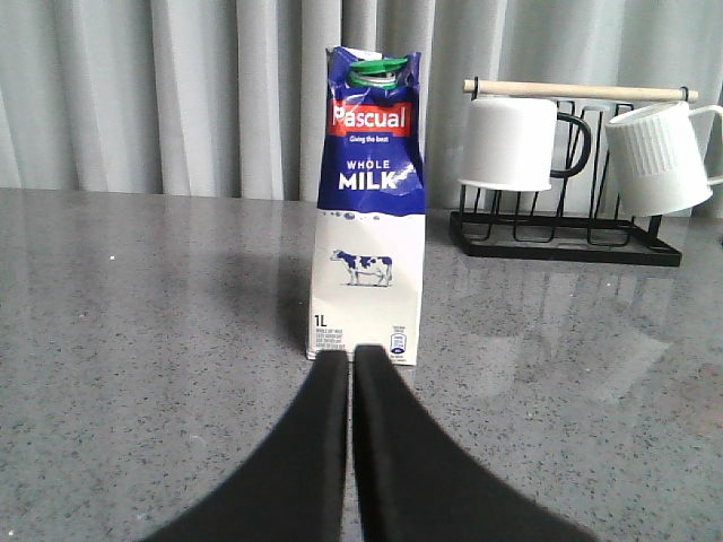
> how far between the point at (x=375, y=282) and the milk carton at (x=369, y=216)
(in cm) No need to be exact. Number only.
4
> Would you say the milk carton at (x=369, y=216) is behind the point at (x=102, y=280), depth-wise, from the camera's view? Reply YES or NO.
NO
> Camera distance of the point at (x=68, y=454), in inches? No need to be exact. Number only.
11
